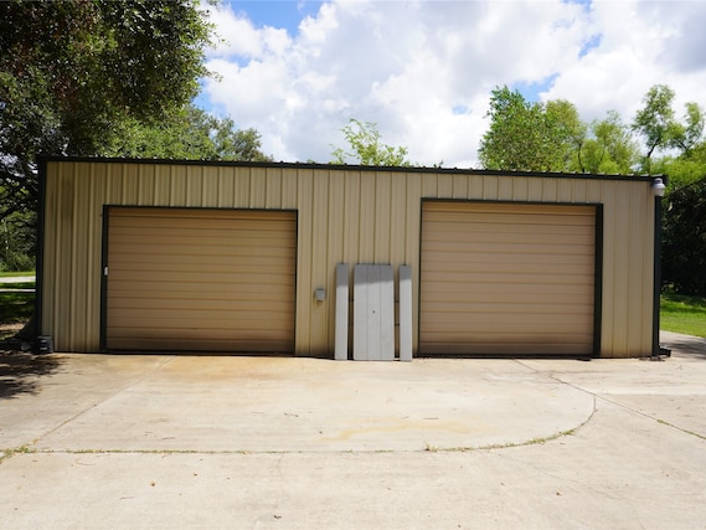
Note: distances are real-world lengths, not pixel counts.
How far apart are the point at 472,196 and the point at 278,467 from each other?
6015mm

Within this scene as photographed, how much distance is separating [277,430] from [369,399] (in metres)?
1.45

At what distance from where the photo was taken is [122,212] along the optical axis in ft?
27.4

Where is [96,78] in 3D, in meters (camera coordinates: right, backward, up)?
(-3.95, -7.84, 2.86)

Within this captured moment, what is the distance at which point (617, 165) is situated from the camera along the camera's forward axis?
33209mm

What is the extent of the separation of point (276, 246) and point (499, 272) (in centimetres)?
377

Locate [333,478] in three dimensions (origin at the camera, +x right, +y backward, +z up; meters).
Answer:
(-0.14, -3.55, -1.47)

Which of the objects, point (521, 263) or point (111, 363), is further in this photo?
point (521, 263)

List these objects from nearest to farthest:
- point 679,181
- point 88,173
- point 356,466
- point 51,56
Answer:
point 356,466 → point 51,56 → point 88,173 → point 679,181

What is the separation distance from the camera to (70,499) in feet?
10.2

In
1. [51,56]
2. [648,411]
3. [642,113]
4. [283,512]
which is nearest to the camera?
[283,512]

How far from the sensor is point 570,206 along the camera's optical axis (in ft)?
28.9

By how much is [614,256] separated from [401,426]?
585cm

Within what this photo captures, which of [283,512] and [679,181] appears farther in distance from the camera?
[679,181]

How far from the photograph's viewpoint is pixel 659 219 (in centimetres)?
875

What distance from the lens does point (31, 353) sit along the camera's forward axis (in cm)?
802

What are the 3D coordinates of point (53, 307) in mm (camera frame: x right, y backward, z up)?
(-4774, -8134, -674)

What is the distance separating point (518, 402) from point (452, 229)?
367 cm

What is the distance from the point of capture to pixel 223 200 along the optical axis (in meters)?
8.26

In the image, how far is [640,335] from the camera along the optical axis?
879 cm

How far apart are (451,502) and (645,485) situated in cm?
142

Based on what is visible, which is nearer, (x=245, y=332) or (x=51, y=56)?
(x=51, y=56)

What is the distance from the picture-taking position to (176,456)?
12.7 feet
